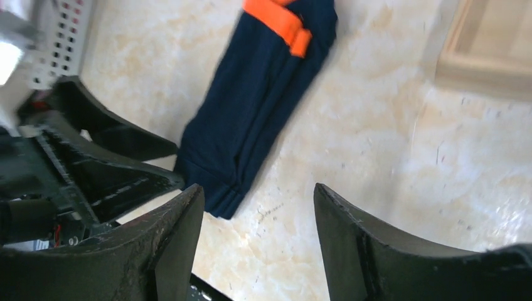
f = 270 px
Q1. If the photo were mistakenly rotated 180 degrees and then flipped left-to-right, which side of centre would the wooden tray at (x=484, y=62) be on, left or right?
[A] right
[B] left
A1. A

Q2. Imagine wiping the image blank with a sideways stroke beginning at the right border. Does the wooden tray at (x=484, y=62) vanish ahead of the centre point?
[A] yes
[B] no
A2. A

